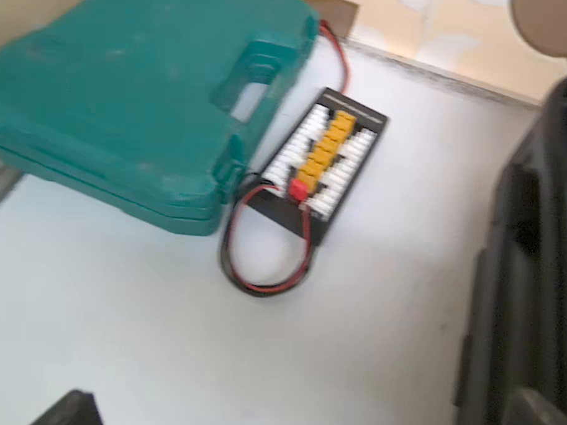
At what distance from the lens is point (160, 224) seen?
0.937 ft

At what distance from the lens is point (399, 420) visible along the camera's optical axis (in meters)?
0.252

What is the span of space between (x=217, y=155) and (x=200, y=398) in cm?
13.4

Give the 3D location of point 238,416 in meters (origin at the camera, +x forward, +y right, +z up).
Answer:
(0.245, -0.025, -0.105)

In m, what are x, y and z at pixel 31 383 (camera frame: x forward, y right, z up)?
(0.242, -0.137, -0.086)

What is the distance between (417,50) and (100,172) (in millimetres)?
370

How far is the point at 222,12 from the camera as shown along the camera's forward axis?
0.351 m

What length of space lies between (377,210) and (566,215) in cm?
14.5

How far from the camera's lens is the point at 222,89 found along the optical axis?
1.032ft

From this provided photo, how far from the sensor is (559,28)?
0.400 meters

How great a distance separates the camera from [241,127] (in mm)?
287

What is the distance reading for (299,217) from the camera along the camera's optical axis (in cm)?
29.9

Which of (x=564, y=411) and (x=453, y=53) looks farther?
(x=453, y=53)

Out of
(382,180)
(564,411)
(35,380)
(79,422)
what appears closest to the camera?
(79,422)

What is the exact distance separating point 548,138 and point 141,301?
0.865ft

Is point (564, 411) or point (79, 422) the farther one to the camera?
point (564, 411)

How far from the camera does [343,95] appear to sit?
374mm

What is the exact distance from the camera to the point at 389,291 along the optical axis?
0.295 meters

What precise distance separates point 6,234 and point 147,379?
0.440 ft

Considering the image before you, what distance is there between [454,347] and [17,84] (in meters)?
0.332

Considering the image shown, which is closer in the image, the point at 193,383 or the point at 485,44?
the point at 193,383

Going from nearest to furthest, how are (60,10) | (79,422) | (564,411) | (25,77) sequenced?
1. (79,422)
2. (564,411)
3. (25,77)
4. (60,10)

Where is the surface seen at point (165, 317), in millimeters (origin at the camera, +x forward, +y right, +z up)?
(268, -72, -59)
